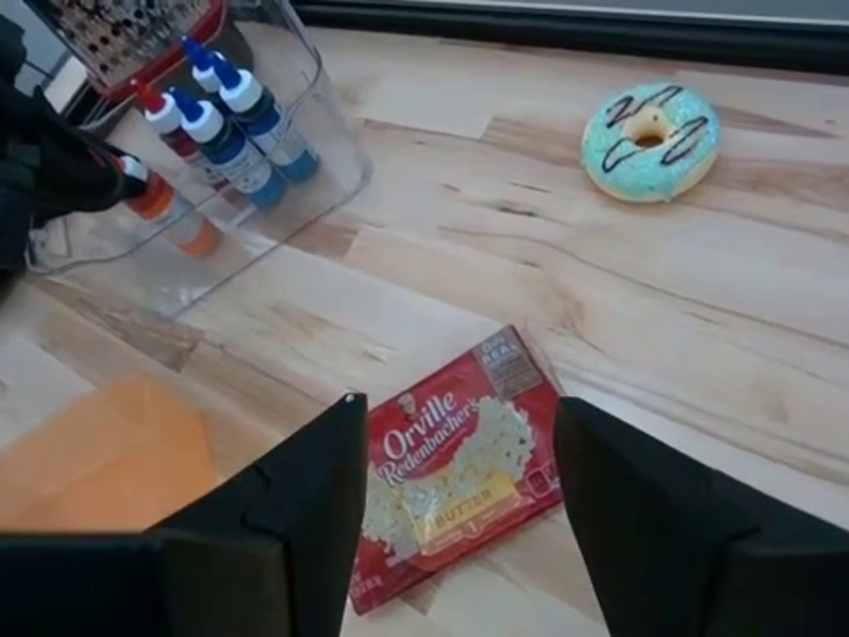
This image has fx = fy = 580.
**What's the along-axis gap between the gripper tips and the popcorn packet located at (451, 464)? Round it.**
0.19 metres

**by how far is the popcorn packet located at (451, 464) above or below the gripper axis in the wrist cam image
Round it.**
0.14 metres down

